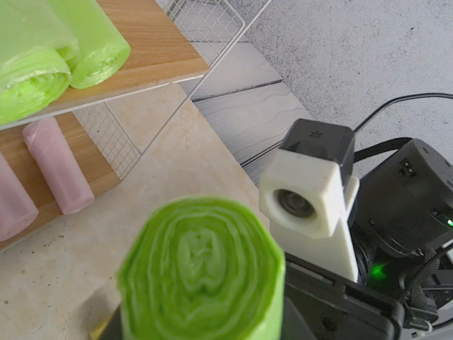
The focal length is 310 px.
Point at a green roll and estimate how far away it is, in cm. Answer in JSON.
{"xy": [174, 304], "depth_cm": 7.0}
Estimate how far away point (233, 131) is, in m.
0.850
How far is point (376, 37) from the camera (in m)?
0.658
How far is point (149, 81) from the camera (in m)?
0.296
